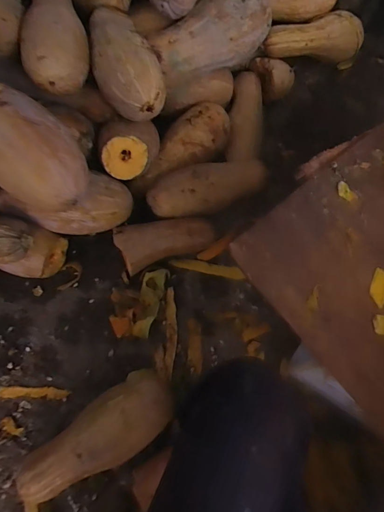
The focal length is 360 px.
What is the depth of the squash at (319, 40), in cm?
96.9
